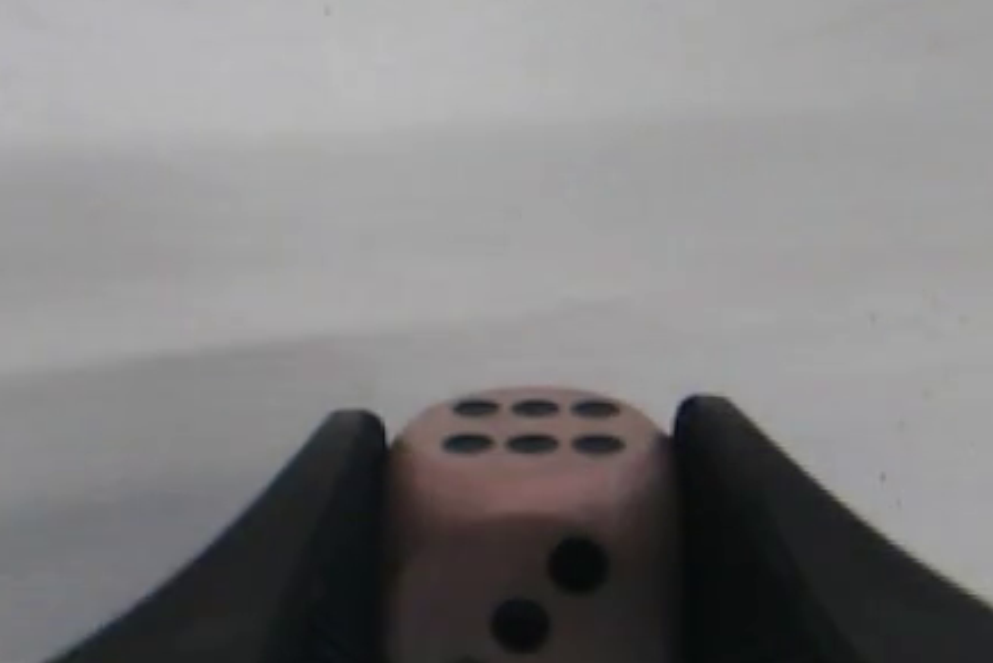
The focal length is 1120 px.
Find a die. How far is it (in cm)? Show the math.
Location: (534, 545)
Edges: (386, 578), (679, 578)
Apparent span = 679 − 386 = 293 px
Physical span ≈ 2.7 cm
Depth = focal length × physical span ÷ apparent span = 1120 × 2.7 ÷ 293 = 10.3 cm
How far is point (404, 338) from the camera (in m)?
0.22
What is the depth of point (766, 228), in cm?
24.2
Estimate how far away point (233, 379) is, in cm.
20.7
